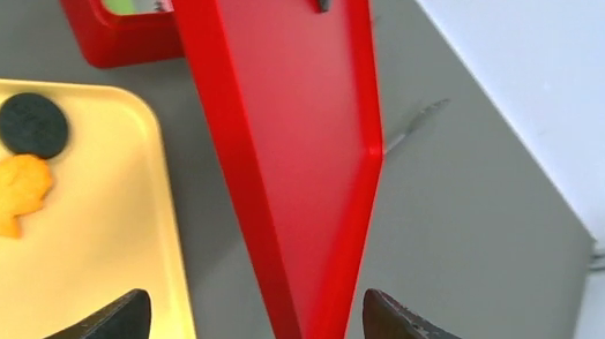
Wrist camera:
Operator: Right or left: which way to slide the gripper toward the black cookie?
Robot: left
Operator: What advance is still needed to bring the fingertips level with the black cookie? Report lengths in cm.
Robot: 17.4 centimeters
